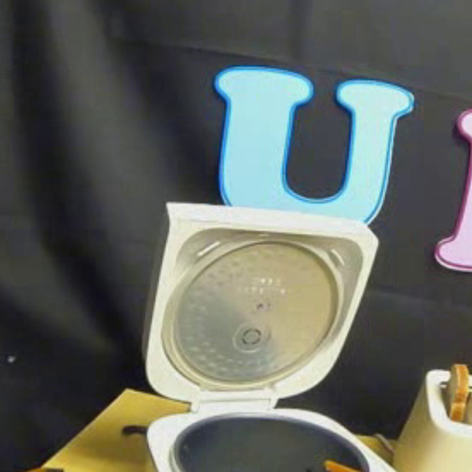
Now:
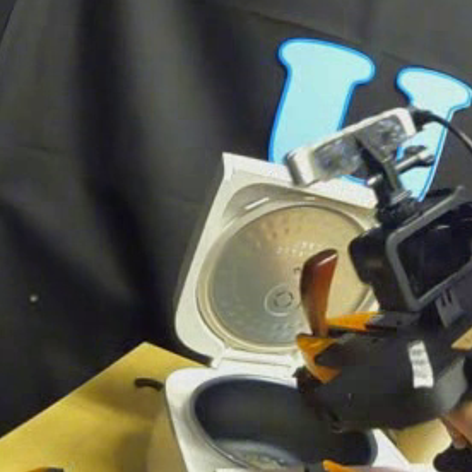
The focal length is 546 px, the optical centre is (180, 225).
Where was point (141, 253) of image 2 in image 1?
[108, 303]
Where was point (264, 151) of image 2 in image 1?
[214, 187]
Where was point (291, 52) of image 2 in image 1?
[227, 82]
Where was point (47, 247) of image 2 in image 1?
[16, 305]
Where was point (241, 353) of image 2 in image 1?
[218, 393]
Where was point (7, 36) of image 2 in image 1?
out of view
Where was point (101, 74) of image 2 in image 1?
[42, 127]
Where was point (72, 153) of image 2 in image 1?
[26, 209]
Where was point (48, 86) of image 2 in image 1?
out of view
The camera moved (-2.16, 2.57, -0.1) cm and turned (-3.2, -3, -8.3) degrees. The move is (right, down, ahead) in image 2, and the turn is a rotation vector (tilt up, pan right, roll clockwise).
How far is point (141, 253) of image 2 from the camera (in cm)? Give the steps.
Same point in image 1: (108, 303)
Lens distortion: too large to triangulate
Depth by eye ≈ 97.4 cm
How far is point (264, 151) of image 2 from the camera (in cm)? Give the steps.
Same point in image 1: (214, 187)
Lens distortion: too large to triangulate
Depth by eye ≈ 90.6 cm
